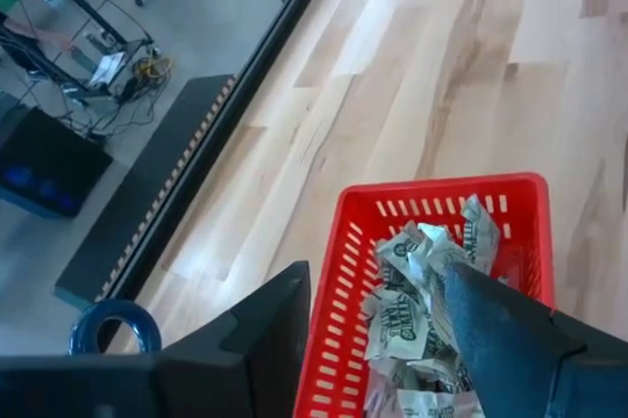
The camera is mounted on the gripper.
Q1. Would at least one of these be false in the camera view: 'the dark blue mug at (118, 309) is right of the gripper', 'the gripper is left of the dark blue mug at (118, 309)'?
A1. yes

Q2. Which way should the dark blue mug at (118, 309) slide to get farther from the centre of the photo, left or right?
A2. left

